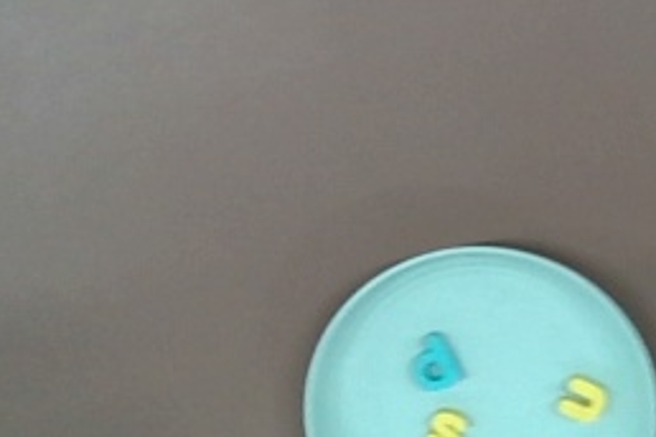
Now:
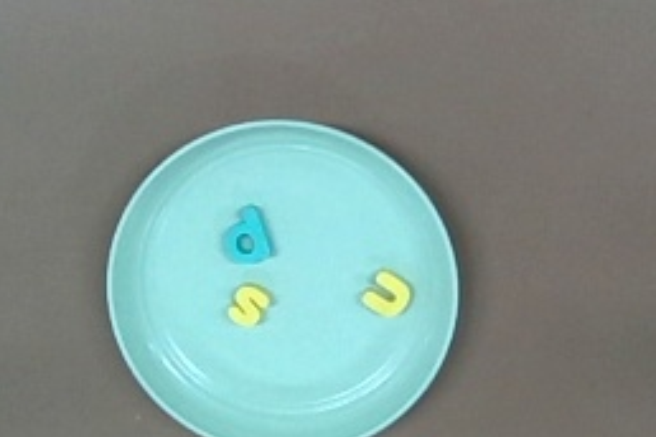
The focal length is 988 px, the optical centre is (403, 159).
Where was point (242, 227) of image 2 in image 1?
[428, 355]
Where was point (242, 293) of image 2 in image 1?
[438, 419]
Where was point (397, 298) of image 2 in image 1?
[593, 402]
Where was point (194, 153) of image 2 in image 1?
[370, 292]
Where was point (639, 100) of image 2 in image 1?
out of view
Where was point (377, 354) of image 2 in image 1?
out of view
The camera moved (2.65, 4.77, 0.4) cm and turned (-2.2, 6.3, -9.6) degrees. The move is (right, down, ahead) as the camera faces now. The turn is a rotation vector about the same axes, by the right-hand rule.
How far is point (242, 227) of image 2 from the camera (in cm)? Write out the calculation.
In image 1: (428, 355)
Lens distortion: small
With the camera's turn undone = (428, 355) rotated by (2.2, -6.3, 9.6) degrees = (290, 309)
Parallax in y = 309 - 227 = 82 px
Pixels from centre = 309 - 159 = 150 px
Depth = (focal length · move down - pixels from centre · move ahead) / parallax = (988 · 4.77 - 150 · 0.4) / 82 = (4712.76 - 60) / 82 = 4652.76 / 82 = 56.7 cm
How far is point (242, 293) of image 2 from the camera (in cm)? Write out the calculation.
In image 1: (438, 419)
Lens distortion: small
With the camera's turn undone = (438, 419) rotated by (2.2, -6.3, 9.6) degrees = (289, 373)
Parallax in y = 373 - 293 = 80 px
Pixels from centre = 373 - 159 = 214 px
Depth = (focal length · move down - pixels from centre · move ahead) / parallax = (988 · 4.77 - 214 · 0.4) / 80 = (4712.76 - 85.6) / 80 = 4627.16 / 80 = 57.8 cm
